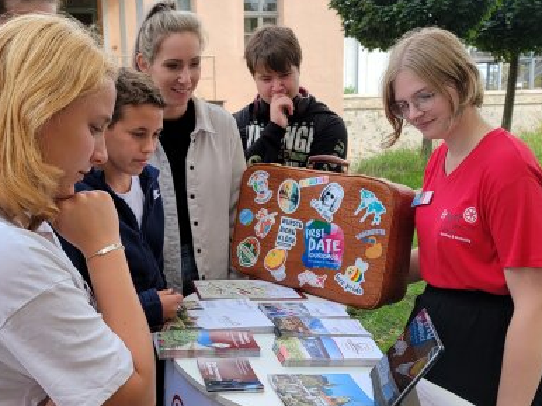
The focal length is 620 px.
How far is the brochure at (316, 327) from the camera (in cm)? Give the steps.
Edge pixels: (274, 326), (363, 326)
Physical size ≈ 25.8 cm
Size in the image = 363 - 274 = 89 px
Depth = focal length · physical size / size in the image = 620 · 25.8 / 89 = 179.7 cm
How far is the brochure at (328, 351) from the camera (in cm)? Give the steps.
Edge pixels: (272, 351), (381, 351)
Physical size ≈ 28.2 cm
Size in the image = 381 - 272 = 109 px
Depth = focal length · physical size / size in the image = 620 · 28.2 / 109 = 160.4 cm
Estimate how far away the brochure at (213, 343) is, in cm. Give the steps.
Edge pixels: (154, 345), (256, 341)
Physical size ≈ 27.5 cm
Size in the image = √((256 - 154)² + (345 - 341)²) = 102 px
Depth = focal length · physical size / size in the image = 620 · 27.5 / 102 = 167.2 cm
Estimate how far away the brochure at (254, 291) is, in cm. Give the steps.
Edge pixels: (196, 290), (298, 292)
Physical size ≈ 35.7 cm
Size in the image = √((298 - 196)² + (292 - 290)²) = 102 px
Depth = focal length · physical size / size in the image = 620 · 35.7 / 102 = 217.0 cm
